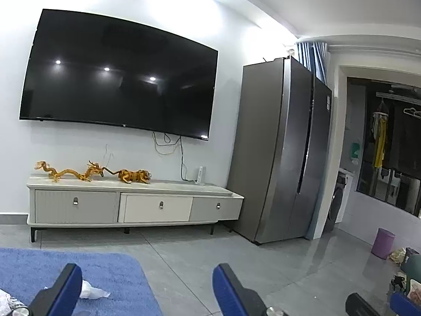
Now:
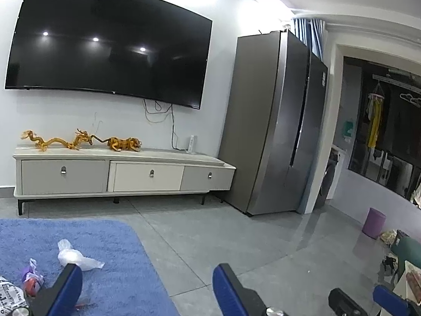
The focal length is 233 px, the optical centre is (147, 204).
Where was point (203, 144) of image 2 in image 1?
[211, 175]
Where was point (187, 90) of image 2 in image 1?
[195, 121]
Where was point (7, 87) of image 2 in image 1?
[21, 117]
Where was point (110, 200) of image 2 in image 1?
[121, 231]
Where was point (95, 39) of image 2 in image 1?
[106, 69]
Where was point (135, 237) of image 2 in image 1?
[140, 270]
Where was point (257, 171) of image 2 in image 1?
[264, 199]
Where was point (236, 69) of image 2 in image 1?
[242, 98]
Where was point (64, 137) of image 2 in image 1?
[76, 169]
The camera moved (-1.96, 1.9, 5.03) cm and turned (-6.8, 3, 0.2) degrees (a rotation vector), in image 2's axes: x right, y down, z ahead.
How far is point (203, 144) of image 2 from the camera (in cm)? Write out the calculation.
Same point in image 1: (211, 175)
Lens distortion: small
With the camera's turn undone = (211, 175) rotated by (6.8, -3, -0.2) degrees = (199, 147)
Shift in x = 199 - 203 = -4 px, too small to triangulate
Estimated depth: about 216.7 cm
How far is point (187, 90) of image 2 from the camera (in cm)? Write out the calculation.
Same point in image 1: (195, 121)
Lens distortion: too large to triangulate
Estimated depth: about 177.8 cm
